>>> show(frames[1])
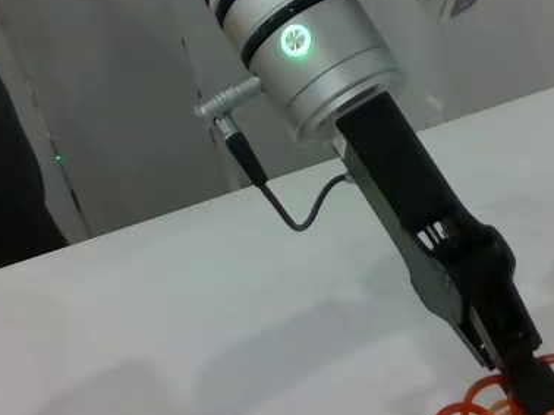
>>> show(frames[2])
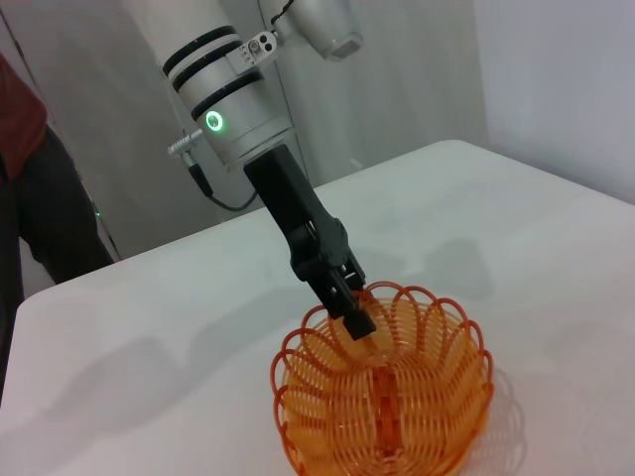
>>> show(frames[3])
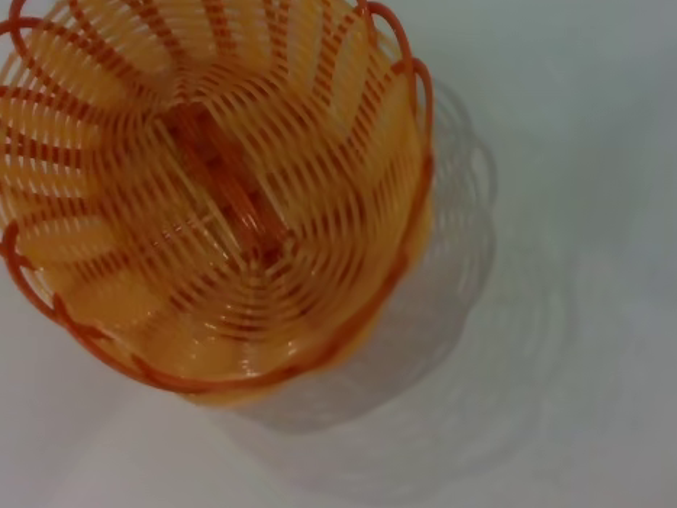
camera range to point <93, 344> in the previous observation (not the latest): 0.53 m
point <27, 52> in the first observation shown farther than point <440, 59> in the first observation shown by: 0.38 m
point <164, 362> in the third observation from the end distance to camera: 0.53 m
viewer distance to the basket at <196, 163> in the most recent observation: 0.29 m
